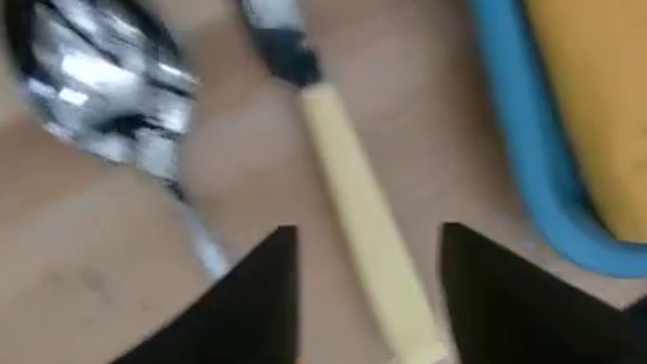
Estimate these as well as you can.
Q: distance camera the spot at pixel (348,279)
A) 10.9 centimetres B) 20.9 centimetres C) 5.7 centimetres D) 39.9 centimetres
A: B
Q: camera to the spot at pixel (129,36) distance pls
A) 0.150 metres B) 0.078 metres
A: A
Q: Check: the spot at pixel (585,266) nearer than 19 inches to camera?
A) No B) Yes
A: B
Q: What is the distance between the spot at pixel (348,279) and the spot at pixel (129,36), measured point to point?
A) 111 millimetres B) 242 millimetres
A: A
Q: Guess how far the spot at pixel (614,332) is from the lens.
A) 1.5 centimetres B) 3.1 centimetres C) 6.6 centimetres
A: C
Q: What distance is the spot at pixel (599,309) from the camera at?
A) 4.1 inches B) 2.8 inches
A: B
